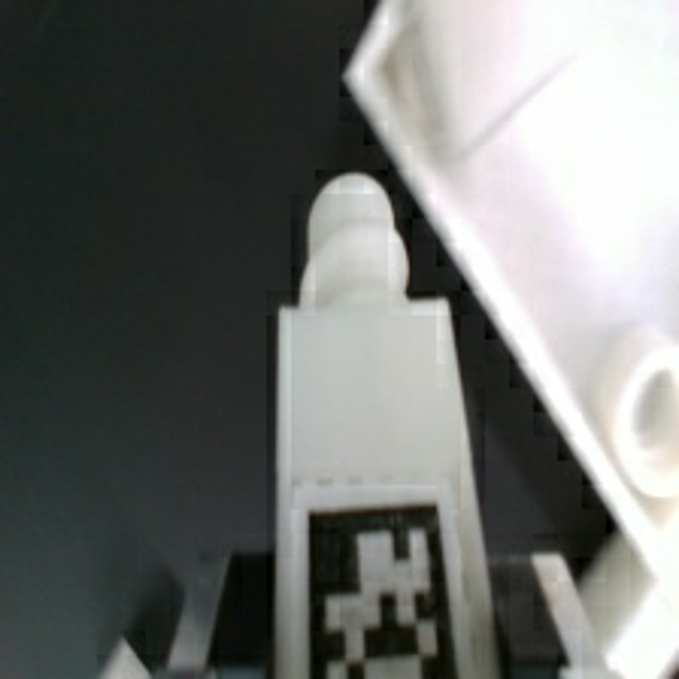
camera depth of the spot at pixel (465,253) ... 176 mm
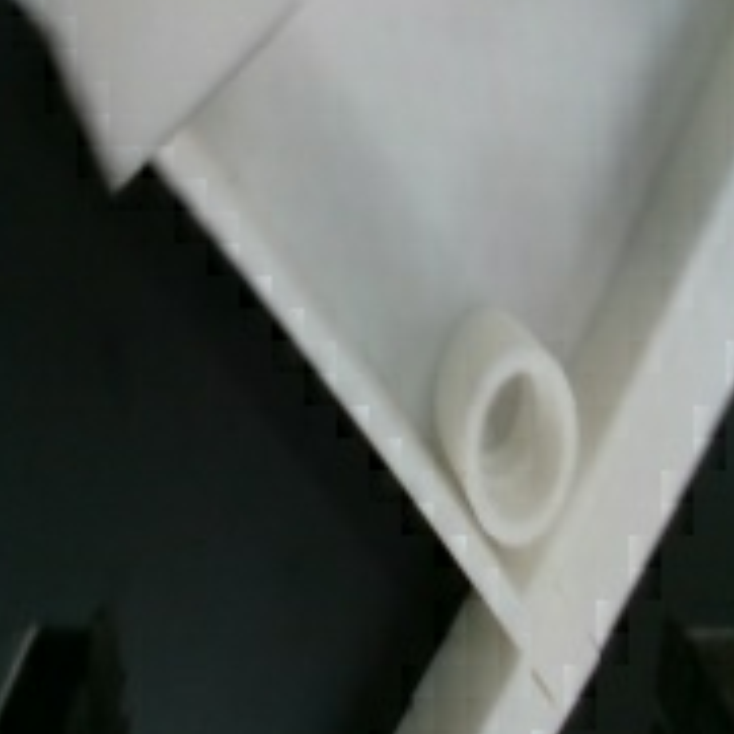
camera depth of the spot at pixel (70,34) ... 87 mm
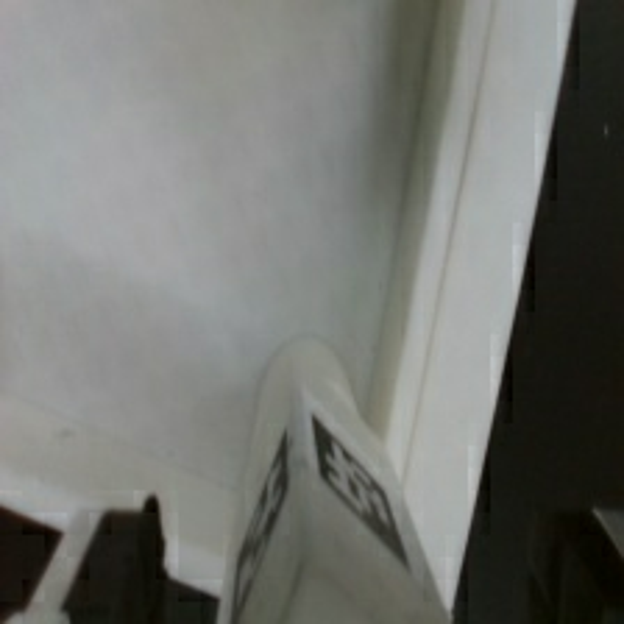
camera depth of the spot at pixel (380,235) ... 140 mm
